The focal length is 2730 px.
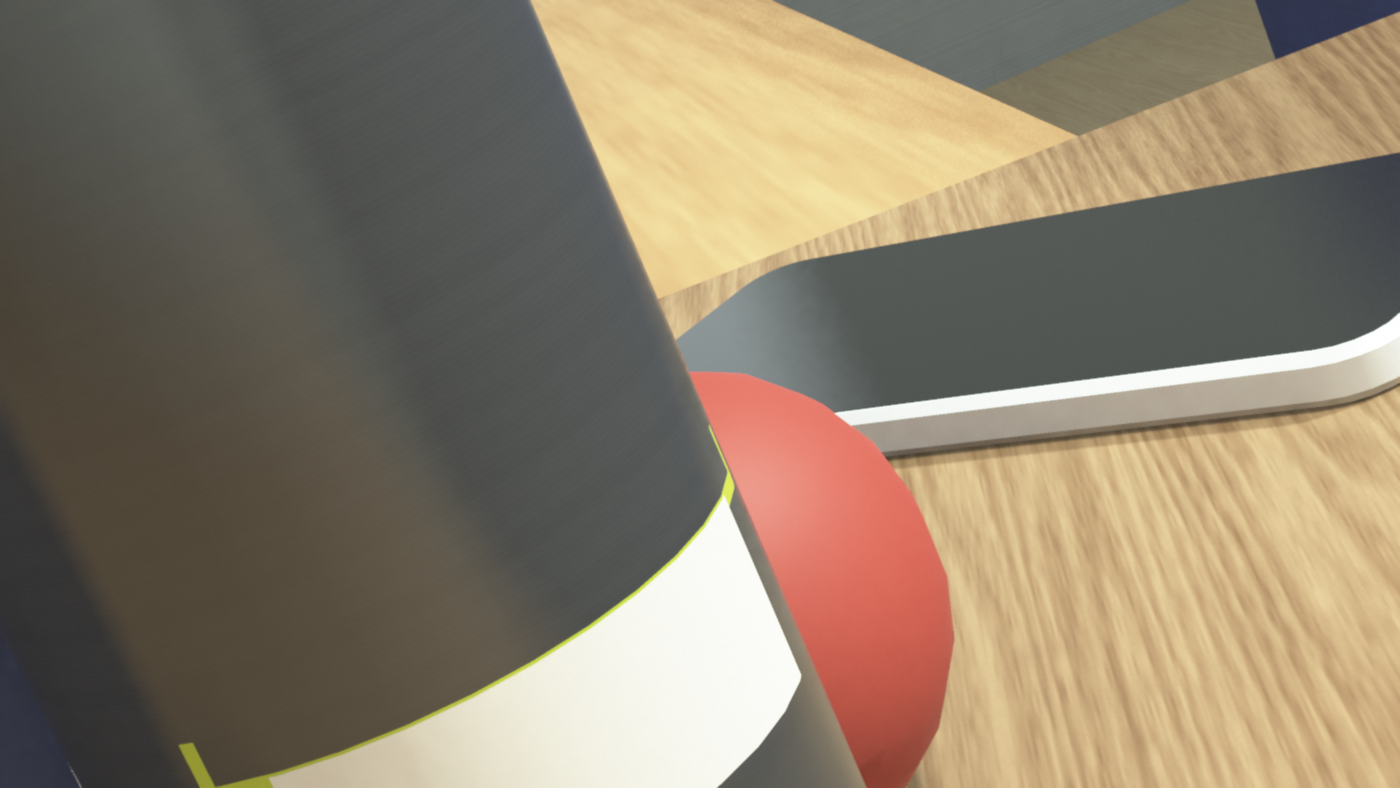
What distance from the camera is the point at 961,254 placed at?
1.536 ft

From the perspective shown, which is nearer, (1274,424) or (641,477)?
(641,477)

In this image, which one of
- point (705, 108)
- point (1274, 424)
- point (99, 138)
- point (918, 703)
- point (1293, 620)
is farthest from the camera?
point (705, 108)

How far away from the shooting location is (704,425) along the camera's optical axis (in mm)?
197

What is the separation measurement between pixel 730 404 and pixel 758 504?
0.051ft

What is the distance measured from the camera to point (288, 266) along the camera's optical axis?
170mm

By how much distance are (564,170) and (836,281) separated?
300 mm

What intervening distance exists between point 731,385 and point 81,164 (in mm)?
133

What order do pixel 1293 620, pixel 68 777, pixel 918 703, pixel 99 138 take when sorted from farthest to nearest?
1. pixel 1293 620
2. pixel 918 703
3. pixel 68 777
4. pixel 99 138

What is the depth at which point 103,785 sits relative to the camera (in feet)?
0.619

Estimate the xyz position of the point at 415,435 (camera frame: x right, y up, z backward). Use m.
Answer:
(-0.018, -0.003, -0.174)

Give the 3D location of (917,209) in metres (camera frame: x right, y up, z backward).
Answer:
(0.043, 0.037, -0.541)

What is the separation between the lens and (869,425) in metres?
0.411

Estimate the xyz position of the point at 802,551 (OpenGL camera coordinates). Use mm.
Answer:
(10, -16, -274)

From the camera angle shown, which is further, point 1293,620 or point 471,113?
point 1293,620

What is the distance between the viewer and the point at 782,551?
27.4 centimetres

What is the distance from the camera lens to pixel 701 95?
75.2cm

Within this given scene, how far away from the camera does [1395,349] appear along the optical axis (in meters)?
0.359

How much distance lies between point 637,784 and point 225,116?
5.3cm

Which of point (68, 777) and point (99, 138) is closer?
point (99, 138)

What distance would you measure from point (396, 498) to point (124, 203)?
2.5 cm

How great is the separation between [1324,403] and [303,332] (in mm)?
220

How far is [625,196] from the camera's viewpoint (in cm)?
66.9
